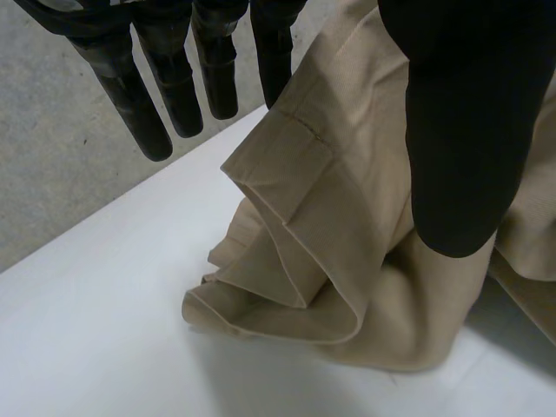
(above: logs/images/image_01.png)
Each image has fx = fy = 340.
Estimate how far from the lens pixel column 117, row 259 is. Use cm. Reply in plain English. 40.1cm or so.
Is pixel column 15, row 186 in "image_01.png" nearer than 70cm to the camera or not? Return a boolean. True
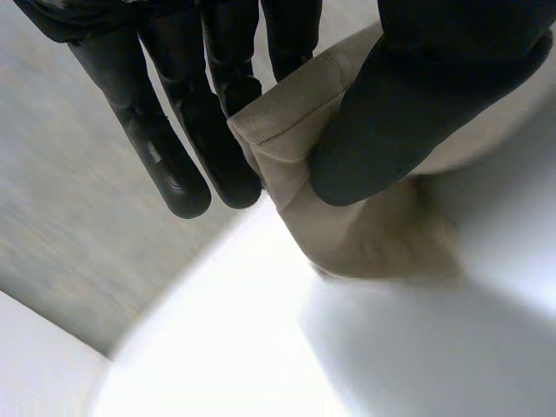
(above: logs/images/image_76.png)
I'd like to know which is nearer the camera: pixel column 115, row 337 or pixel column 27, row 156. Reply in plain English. Pixel column 27, row 156 sits closer.
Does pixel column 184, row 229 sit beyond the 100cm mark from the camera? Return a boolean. False
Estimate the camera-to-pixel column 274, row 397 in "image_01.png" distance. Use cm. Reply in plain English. About 20.1cm from the camera.
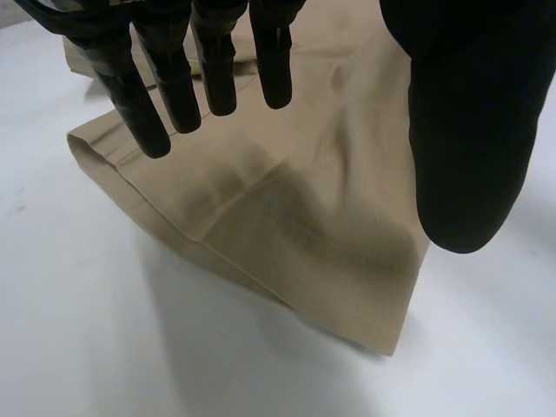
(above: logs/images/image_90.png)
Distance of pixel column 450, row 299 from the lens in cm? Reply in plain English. Its depth is about 19.9cm.
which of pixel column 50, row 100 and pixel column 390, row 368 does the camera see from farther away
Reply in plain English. Pixel column 50, row 100 sits farther back.
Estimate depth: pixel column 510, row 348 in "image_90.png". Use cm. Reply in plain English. Estimated at 18.2cm.
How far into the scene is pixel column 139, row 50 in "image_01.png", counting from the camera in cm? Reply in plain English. It's roughly 52.0cm from the lens.
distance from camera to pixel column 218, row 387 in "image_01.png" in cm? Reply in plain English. The camera is 21.9cm from pixel column 218, row 387 in "image_01.png".
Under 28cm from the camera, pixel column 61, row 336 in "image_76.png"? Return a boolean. False
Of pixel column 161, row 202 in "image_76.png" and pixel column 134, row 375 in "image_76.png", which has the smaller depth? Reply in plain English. It looks like pixel column 134, row 375 in "image_76.png" is nearer.
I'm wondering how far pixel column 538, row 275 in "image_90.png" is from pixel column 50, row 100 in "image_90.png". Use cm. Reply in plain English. It's about 48.5cm.
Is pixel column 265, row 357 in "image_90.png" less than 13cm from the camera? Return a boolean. False
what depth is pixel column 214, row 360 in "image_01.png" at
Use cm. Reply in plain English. About 23.6cm.
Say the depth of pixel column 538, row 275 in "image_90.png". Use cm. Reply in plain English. Estimated at 20.5cm.
